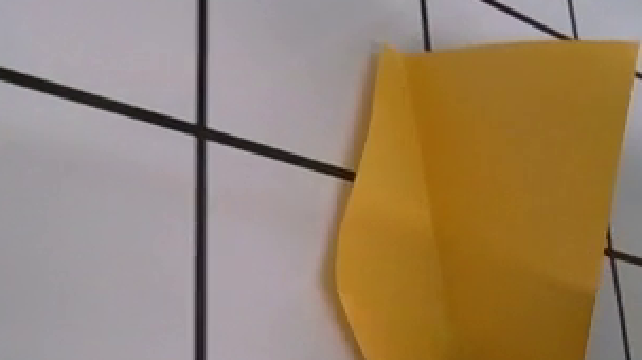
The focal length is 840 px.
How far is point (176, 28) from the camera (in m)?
0.25
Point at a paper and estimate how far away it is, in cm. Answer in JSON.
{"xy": [469, 246], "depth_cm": 27.5}
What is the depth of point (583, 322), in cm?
24.4
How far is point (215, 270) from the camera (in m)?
0.23
